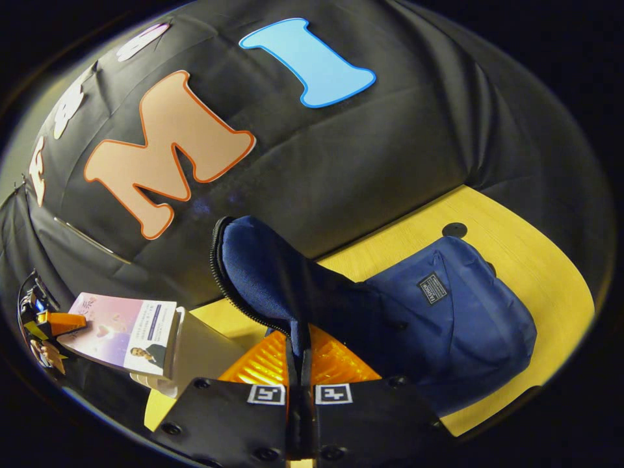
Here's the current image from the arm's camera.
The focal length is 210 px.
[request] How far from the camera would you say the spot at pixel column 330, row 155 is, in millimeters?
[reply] 334 millimeters
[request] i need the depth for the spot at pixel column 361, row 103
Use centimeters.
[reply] 28.0 centimeters
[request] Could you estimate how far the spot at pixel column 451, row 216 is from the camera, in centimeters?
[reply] 34.8 centimeters
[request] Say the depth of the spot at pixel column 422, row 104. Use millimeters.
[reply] 278 millimeters
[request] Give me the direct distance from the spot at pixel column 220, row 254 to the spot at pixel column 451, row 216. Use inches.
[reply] 16.2 inches
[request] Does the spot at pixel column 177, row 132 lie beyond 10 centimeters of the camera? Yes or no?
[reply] Yes
